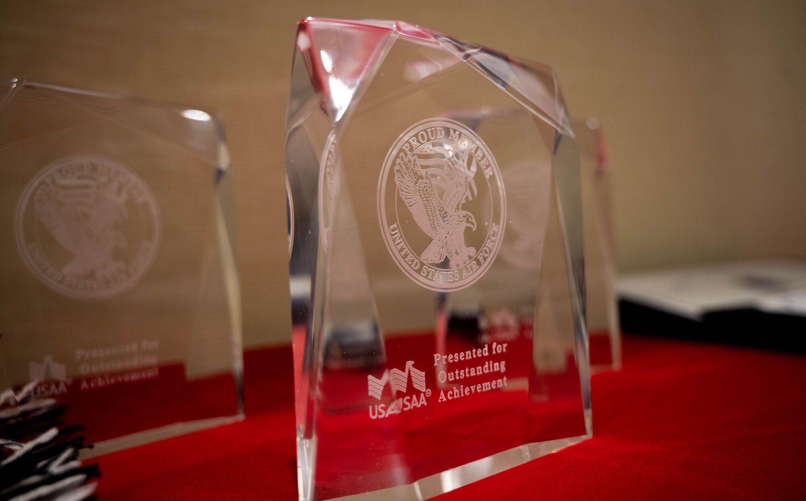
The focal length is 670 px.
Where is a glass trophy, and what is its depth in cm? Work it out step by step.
Location: (599, 246)
Endpoints: (589, 118), (606, 367)
Apparent size = √((606 − 589)² + (367 − 118)²) = 250 px
Actual size ≈ 15.5 cm
Depth = focal length × actual size ÷ apparent size = 670 × 15.5 ÷ 250 = 41.5 cm
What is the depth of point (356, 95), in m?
0.230
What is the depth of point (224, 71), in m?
0.507
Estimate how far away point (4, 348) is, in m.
0.290
